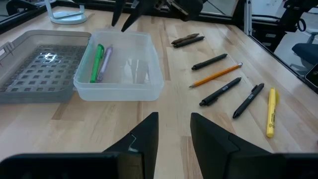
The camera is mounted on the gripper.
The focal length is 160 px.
Tell me the distance from the viewpoint to the green pen seen at [95, 63]. [cm]
Answer: The depth is 32.2 cm.
left or right to line up w/ the green pen seen at [95, 63]?
Answer: That's left.
Right or left: which way to slide the gripper toward the grey lid seen at [40, 69]?
Answer: Confirmed: left.
How far does the grey lid seen at [40, 69] lie from the point of view of this shot? [cm]
Answer: About 30.4 cm.
